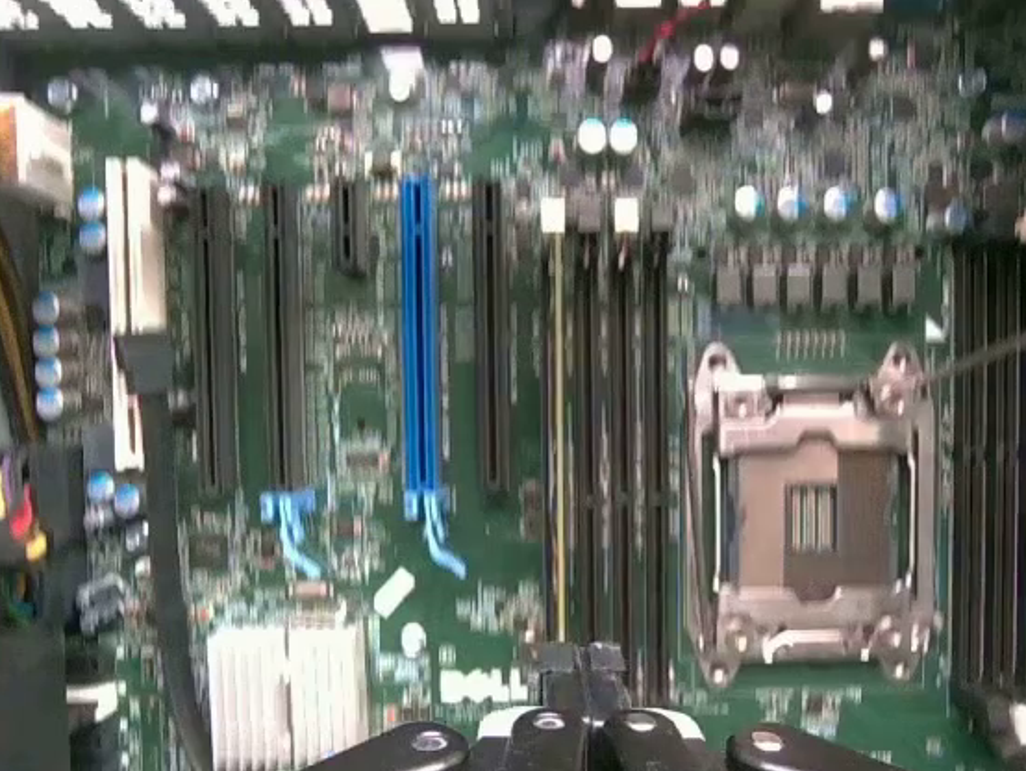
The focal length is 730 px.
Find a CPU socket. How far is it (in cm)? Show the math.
Location: (808, 488)
Endpoints: (806, 377), (812, 660)
Size in pixels = sqrt((812 - 806)**2 + (660 - 377)**2) = 283 px
Real size ~ 8.4 cm
Depth = focal length * real size / size in pixels = 730 * 8.4 / 283 = 21.7 cm
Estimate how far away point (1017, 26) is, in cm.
21.5
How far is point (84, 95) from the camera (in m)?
0.213
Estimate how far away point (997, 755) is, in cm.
20.8
